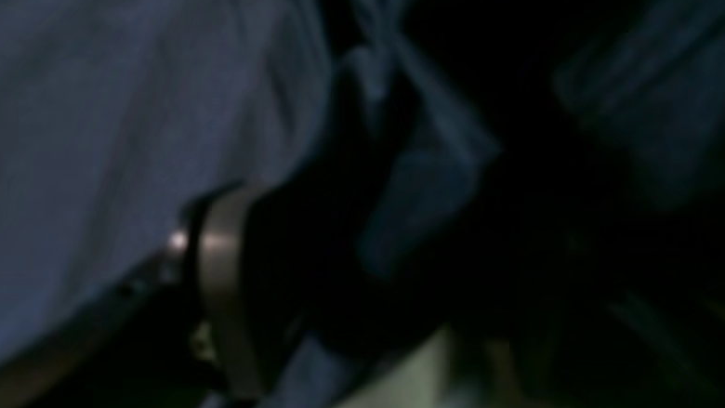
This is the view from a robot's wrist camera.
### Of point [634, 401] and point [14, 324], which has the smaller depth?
Point [634, 401].

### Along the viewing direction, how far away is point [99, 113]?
7.7 inches.

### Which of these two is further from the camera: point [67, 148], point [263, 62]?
Point [67, 148].

